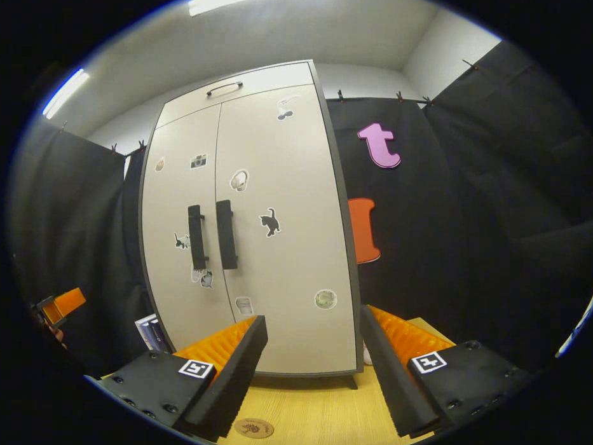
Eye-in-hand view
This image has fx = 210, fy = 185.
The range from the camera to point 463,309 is 70 centimetres.
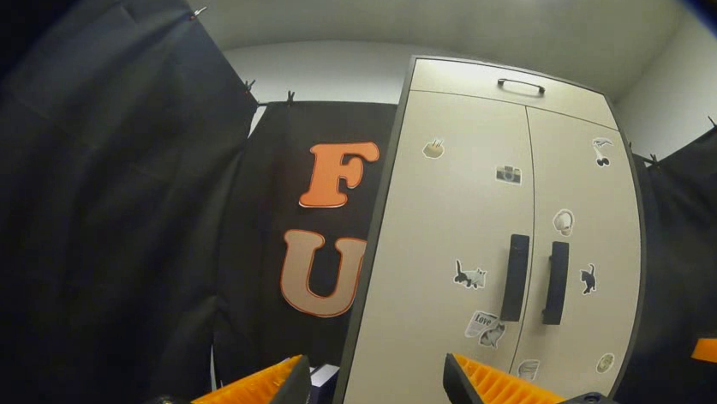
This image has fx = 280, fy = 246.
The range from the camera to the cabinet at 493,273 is 35 centimetres.
